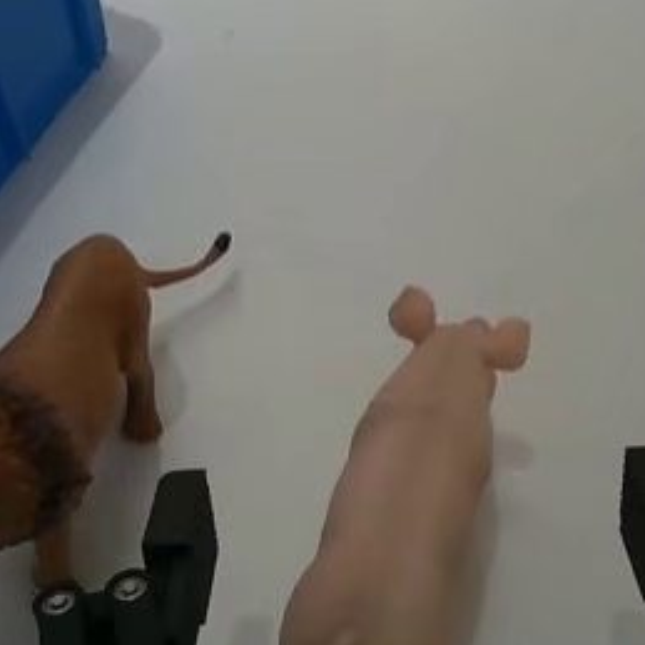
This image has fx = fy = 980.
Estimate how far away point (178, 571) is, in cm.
15.5
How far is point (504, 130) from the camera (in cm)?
31.9
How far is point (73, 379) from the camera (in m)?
0.19
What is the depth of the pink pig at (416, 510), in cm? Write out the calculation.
Real size ~ 3.0 cm
Endpoints: (334, 488), (478, 528)
Apparent size = sqrt((478 - 334)**2 + (528 - 488)**2) = 149 px
Distance from the camera = focal length * real size / apparent size = 980 * 3.0 / 149 = 19.7 cm
